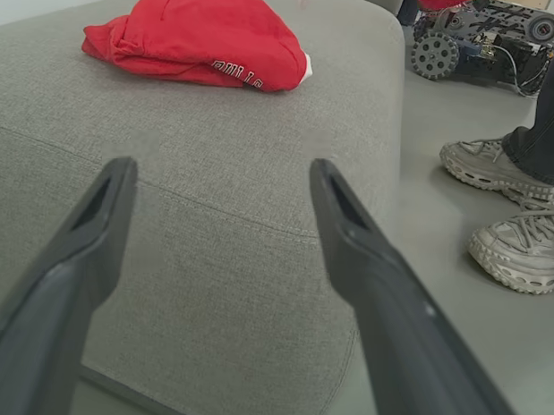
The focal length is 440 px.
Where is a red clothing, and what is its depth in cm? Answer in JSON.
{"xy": [202, 35], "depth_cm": 43.9}
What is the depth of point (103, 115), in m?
0.398
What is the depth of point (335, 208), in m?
0.099
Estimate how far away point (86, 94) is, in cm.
41.8
